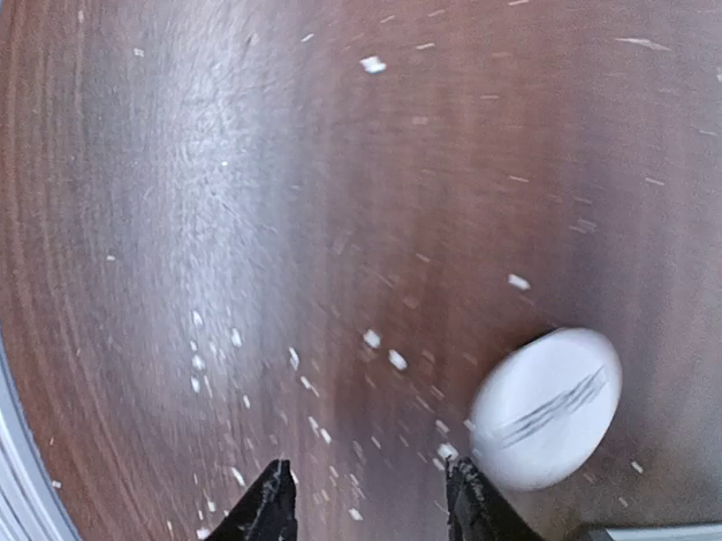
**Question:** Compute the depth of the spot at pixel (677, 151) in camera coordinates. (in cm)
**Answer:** 9.5 cm.

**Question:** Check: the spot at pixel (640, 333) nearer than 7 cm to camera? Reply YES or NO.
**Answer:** NO

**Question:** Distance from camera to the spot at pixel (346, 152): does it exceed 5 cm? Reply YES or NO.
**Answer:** YES

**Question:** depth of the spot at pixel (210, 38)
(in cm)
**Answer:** About 9.2 cm.

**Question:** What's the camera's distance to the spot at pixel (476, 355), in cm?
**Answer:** 11.1 cm from the camera.

